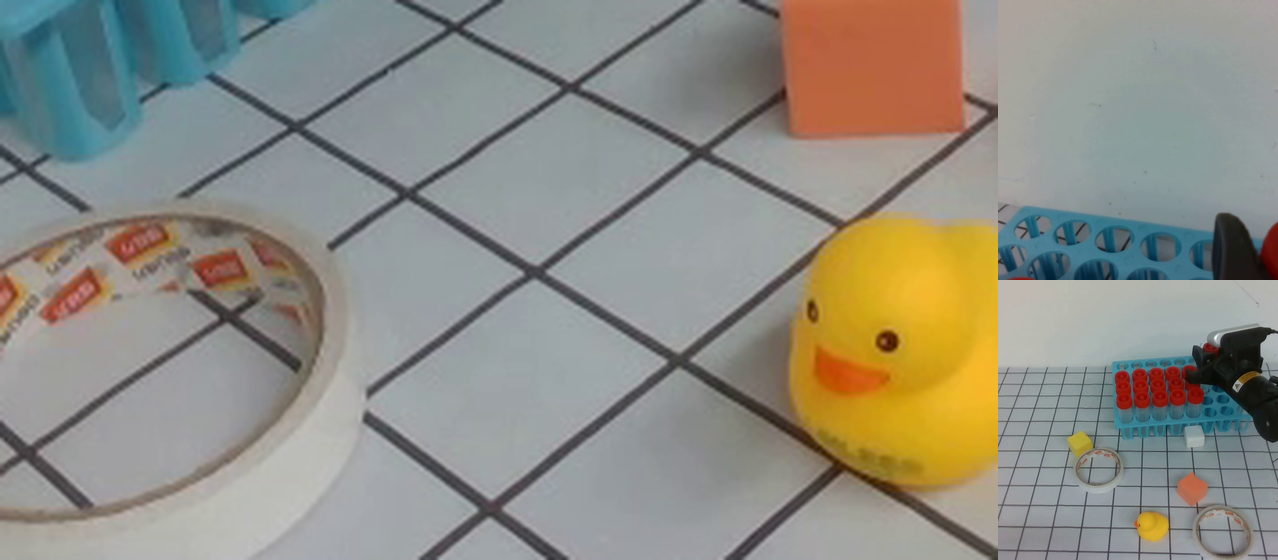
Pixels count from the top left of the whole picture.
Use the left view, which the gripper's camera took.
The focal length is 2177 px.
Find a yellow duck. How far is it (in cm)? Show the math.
Position in the image: (927, 346)
Edge pixels: (926, 221), (926, 489)
Size in pixels = 489 - 221 = 268 px
True size ≈ 4.7 cm
Depth = focal length × true size / size in pixels = 2177 × 4.7 / 268 = 38.2 cm
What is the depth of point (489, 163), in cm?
49.0
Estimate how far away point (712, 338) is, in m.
0.43
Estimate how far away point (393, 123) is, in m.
0.51
